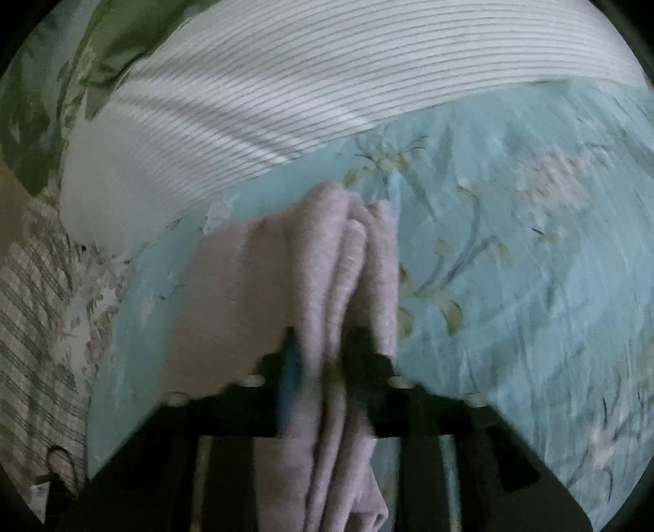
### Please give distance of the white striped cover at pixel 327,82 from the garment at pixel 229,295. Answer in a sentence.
Going straight from the white striped cover at pixel 327,82 to the garment at pixel 229,295 covers 25.8 centimetres.

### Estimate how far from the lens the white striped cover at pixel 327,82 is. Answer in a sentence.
The camera is separated from the white striped cover at pixel 327,82 by 23.5 centimetres.

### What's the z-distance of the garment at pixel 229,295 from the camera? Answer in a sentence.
The distance between the lens and the garment at pixel 229,295 is 20.5 centimetres.

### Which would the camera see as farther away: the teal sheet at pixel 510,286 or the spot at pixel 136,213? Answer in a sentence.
For the teal sheet at pixel 510,286 versus the spot at pixel 136,213, the deeper object is the spot at pixel 136,213.

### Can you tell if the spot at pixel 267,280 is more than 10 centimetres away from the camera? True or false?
true

